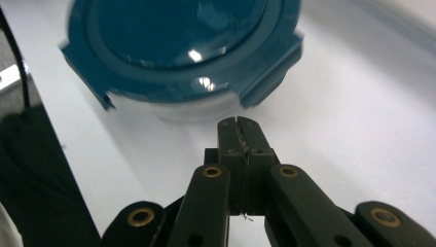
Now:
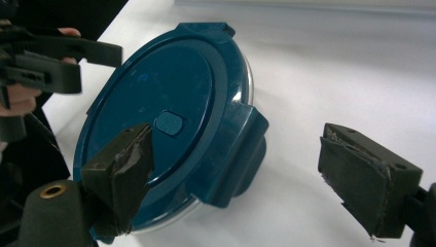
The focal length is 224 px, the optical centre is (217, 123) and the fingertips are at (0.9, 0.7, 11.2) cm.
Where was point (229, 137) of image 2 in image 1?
[276, 50]
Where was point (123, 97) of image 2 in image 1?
out of view
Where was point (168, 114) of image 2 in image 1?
[213, 9]
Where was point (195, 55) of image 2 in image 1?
out of view
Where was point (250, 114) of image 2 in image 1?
[296, 43]
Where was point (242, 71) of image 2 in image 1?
[298, 4]
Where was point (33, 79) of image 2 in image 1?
out of view
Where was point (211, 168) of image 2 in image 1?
[254, 67]
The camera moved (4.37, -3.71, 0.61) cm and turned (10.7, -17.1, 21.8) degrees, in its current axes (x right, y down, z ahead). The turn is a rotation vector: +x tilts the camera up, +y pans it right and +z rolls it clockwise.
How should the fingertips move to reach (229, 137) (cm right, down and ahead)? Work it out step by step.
Match in image 1: (276, 50)
Lens distortion: small
With the camera's turn undone = (276, 50) rotated by (-10.7, 17.1, -21.8) degrees = (322, 58)
Disparity in x = 322 - 229 = 93 px
Pixels from centre = 322 - 217 = 105 px
Depth = (focal length * move right - pixels from centre * move ahead) / disparity = (224 * 4.37 - 105 * 0.61) / 93 = (978.88 - 64.05) / 93 = 914.83 / 93 = 9.8 cm
Right of the camera = (x - centre x) * depth / focal length = (229 - 217) * 9.8 / 224 = 0.5 cm
Down from the camera = (y - centre y) * depth / focal length = (137 - 123) * 9.8 / 224 = 0.6 cm
Offset = (right, down, depth) - fingertips = (0.5, 0.6, 9.8) - (0.9, 0.7, 11.2) = (-0.4, -0.1, -1.4) cm
If I closed now, would that point be between the fingertips? yes
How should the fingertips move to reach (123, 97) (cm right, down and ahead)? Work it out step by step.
Match in image 1: out of view, so can't triangulate
Estimated depth: about 17.3 cm
Right of the camera = (x - centre x) * depth / focal length = (123 - 217) * 17.3 / 224 = -7.3 cm
Down from the camera = (y - centre y) * depth / focal length = (97 - 123) * 17.3 / 224 = -2.0 cm
Offset = (right, down, depth) - fingertips = (-7.3, -2.0, 17.3) - (0.9, 0.7, 11.2) = (-8.2, -2.7, 6.1) cm
If I closed now, would that point be between the fingertips? no
